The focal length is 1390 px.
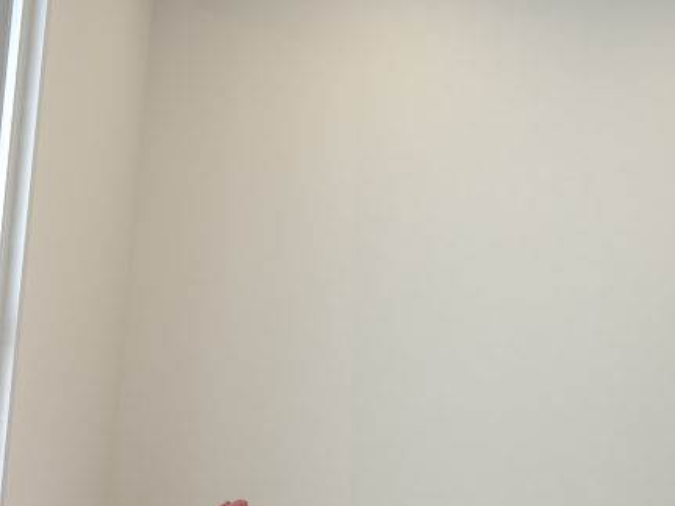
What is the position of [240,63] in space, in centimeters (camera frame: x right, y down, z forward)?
(-47, -91, 666)

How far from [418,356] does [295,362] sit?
58 cm

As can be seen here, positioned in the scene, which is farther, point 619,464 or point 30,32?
point 619,464

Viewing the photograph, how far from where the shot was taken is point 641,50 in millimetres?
6626

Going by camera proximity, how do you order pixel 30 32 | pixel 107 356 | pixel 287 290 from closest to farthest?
pixel 30 32, pixel 107 356, pixel 287 290

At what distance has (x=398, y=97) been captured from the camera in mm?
6641

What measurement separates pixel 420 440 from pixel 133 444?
1358 mm

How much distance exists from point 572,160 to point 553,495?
1556mm

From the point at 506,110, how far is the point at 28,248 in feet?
9.23

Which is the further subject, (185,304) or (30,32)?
(185,304)

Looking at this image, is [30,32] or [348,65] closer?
[30,32]

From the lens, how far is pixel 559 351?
6.58 metres

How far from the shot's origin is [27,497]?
192 inches

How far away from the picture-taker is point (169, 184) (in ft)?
21.8

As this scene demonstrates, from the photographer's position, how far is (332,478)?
21.6 ft

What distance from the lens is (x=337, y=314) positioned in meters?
6.61

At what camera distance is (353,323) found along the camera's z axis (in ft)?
21.7

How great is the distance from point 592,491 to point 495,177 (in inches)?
59.5

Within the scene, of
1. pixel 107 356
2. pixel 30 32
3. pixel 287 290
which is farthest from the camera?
pixel 287 290

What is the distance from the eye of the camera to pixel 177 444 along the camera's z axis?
6601mm

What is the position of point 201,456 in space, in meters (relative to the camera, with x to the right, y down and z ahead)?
(-0.65, 0.97, 6.60)

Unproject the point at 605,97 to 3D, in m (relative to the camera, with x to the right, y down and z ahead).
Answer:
(1.24, -0.73, 6.62)

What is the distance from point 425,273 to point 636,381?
1.08 meters
